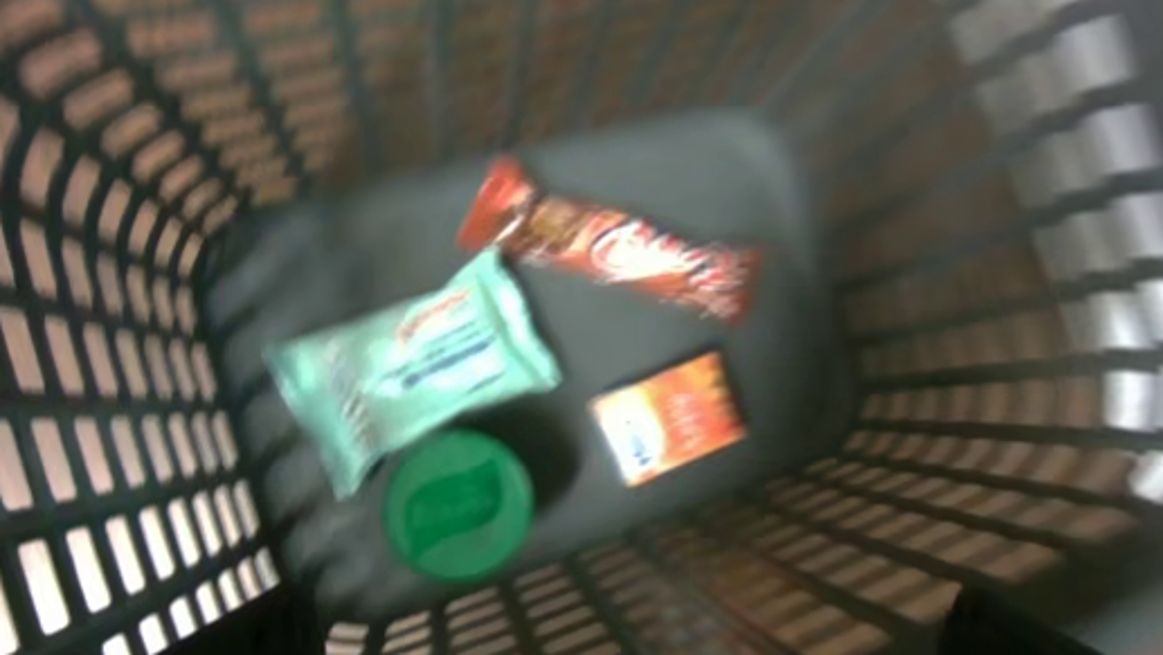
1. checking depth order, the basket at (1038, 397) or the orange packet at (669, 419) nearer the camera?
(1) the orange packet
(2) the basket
2
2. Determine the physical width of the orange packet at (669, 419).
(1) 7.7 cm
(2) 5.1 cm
2
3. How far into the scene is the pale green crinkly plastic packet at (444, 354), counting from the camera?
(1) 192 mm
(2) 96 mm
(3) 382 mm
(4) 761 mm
3
